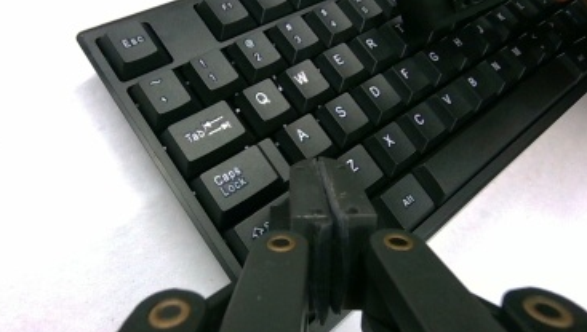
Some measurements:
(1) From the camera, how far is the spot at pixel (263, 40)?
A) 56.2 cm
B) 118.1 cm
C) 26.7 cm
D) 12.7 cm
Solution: D
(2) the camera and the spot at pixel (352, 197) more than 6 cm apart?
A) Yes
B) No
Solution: A
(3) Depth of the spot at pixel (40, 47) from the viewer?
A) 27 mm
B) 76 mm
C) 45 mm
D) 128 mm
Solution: D
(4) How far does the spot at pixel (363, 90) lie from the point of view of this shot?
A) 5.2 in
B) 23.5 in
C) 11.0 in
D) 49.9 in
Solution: A
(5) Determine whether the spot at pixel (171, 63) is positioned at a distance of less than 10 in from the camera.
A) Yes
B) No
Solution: A
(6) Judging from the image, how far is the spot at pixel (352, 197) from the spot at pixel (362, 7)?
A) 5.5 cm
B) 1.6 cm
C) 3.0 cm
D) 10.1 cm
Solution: D
